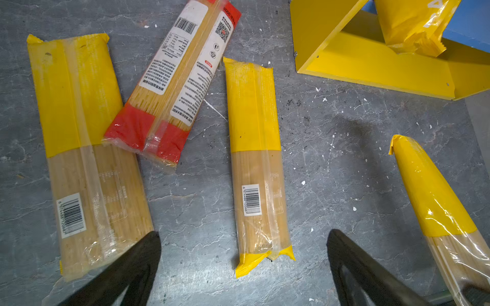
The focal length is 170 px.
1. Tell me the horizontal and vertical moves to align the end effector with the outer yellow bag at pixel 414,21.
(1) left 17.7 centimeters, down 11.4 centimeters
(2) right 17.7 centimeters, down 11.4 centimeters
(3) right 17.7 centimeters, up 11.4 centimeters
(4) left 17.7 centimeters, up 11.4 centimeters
3
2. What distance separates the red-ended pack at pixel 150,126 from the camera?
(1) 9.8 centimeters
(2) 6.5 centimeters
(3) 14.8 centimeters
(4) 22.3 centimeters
4
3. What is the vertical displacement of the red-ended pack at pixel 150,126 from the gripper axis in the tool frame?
up 0.7 centimeters
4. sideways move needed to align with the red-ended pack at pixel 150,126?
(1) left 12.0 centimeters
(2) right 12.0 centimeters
1
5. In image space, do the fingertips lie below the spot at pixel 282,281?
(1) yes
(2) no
2
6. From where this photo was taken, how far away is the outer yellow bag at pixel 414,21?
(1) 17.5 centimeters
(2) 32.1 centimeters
1
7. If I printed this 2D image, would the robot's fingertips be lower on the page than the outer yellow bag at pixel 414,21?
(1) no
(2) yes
2
